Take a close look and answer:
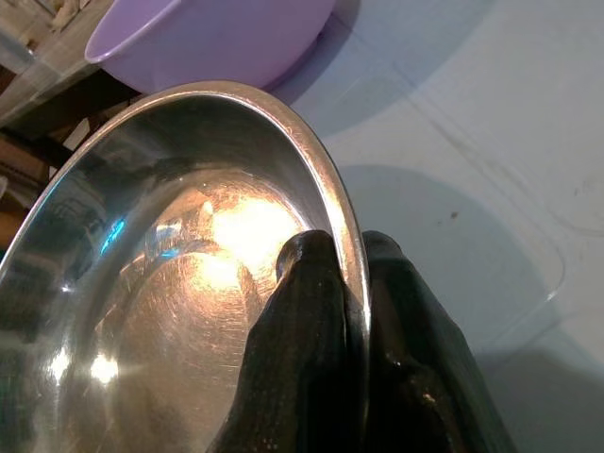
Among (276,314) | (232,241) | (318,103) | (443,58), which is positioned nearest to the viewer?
(276,314)

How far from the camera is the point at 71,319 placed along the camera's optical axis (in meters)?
0.16

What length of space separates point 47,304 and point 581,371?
0.19 m

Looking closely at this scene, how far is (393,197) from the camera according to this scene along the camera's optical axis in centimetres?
14.6

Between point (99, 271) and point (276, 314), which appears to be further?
point (99, 271)

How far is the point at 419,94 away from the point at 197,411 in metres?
0.15

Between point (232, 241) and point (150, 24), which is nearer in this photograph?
point (232, 241)

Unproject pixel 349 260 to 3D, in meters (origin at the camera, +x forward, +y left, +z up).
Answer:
(0.072, -0.009, -0.007)

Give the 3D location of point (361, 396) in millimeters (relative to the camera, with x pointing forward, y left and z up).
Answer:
(67, -10, -31)

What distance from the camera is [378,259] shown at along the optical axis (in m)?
0.07

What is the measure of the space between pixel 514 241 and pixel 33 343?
0.18 metres

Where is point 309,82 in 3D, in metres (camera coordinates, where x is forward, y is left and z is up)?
(0.224, -0.004, 0.081)

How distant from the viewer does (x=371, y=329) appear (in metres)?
0.07

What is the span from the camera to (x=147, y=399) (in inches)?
5.41

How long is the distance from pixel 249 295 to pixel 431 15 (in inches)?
6.13

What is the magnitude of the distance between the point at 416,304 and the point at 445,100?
0.378 feet

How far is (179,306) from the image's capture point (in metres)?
0.14

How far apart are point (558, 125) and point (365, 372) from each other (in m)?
0.10

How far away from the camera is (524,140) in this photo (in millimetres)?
124

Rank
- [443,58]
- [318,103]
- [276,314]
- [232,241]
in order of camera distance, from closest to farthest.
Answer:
[276,314] < [232,241] < [443,58] < [318,103]

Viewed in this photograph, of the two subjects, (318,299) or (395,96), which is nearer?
(318,299)

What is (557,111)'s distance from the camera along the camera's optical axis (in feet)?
0.40

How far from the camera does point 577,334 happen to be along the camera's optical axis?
0.09 metres
